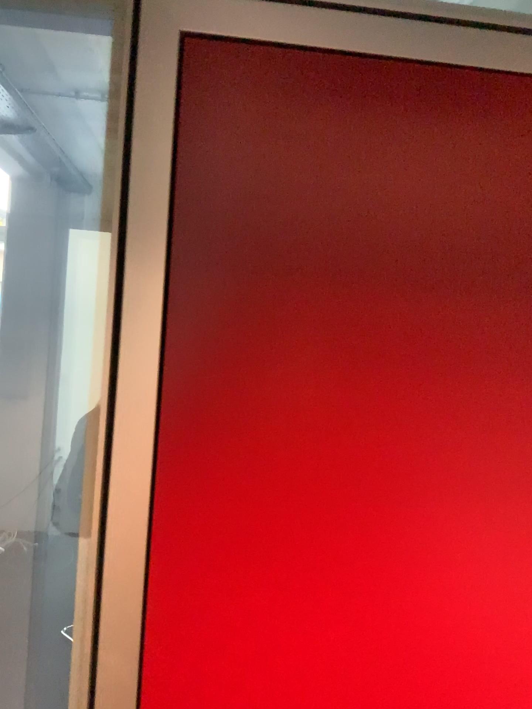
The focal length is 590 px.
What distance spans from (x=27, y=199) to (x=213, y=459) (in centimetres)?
188

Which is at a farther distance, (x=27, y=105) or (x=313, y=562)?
(x=27, y=105)

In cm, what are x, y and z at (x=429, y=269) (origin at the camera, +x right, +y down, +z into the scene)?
(21, -10, 75)

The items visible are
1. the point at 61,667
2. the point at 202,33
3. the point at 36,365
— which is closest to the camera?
the point at 202,33

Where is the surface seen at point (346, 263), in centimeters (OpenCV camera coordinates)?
(10, -11, 74)

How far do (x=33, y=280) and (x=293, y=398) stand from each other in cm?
182

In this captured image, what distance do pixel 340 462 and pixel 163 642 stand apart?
31 cm

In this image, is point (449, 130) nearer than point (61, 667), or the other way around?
point (449, 130)

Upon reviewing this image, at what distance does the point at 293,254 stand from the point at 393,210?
14 cm

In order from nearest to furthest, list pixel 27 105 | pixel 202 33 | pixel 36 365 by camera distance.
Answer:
pixel 202 33 < pixel 36 365 < pixel 27 105

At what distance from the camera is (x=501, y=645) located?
2.53ft

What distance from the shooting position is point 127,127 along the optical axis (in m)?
0.72

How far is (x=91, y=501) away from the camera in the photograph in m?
0.72

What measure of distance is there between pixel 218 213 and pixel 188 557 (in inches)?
16.8

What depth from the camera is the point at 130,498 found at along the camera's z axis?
716 mm

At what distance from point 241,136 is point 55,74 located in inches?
107

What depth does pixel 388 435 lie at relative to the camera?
0.75 m

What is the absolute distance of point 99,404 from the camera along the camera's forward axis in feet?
2.34

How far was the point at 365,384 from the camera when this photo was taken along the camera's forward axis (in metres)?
0.75

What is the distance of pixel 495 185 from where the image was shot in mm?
758

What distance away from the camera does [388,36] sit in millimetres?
745

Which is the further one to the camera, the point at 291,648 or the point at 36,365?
the point at 36,365

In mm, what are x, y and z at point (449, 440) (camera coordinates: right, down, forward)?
(236, 120, 756)
